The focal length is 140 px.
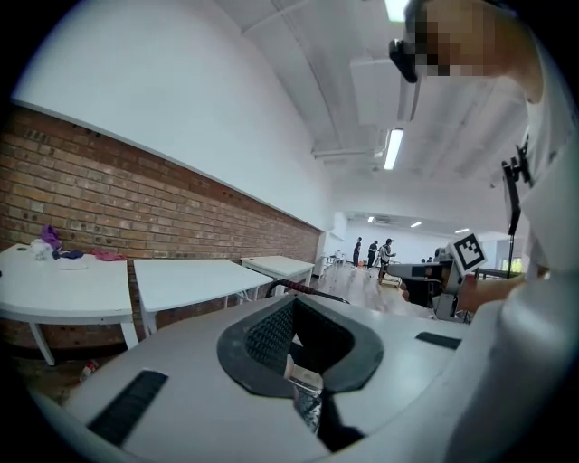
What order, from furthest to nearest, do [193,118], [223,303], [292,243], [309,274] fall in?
[292,243] > [309,274] > [223,303] > [193,118]

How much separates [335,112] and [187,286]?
2.886 meters

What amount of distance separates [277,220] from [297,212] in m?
0.387

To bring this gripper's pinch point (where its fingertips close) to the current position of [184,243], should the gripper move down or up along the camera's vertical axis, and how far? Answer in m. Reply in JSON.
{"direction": "down", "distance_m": 0.045}

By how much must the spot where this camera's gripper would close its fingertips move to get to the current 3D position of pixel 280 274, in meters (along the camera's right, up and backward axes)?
(-0.109, -0.335, -1.070)

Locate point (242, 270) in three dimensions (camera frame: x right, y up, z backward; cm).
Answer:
(-40.0, -31.9, -102.9)

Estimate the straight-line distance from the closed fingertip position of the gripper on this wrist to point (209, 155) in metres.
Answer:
1.130

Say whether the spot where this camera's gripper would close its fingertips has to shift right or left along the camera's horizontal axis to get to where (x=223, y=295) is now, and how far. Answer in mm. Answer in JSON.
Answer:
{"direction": "left", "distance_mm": 348}

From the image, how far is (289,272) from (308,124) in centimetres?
246.3

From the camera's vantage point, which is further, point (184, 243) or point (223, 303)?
point (223, 303)

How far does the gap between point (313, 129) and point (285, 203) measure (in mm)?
1617

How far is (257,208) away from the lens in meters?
1.572

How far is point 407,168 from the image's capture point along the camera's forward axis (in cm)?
298.0

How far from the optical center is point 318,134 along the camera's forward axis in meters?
2.292

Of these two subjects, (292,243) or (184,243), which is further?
(292,243)

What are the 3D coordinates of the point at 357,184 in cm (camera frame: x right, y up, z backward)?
(190.3, 136.7, -364.7)

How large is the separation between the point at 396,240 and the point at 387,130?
4.691 metres

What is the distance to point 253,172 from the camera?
4.136 ft

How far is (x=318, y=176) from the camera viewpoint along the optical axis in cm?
284.6

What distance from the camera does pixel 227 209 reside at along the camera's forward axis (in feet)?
3.988

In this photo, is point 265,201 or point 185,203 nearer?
point 185,203

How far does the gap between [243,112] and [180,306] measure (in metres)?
1.501

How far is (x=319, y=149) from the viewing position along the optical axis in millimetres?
2449

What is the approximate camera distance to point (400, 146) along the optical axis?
7.342ft

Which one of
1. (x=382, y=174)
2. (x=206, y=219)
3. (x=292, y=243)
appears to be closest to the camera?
(x=206, y=219)

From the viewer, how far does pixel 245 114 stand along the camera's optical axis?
39.68 inches

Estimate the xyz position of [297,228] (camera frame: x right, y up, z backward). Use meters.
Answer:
(0.092, 0.048, -2.563)
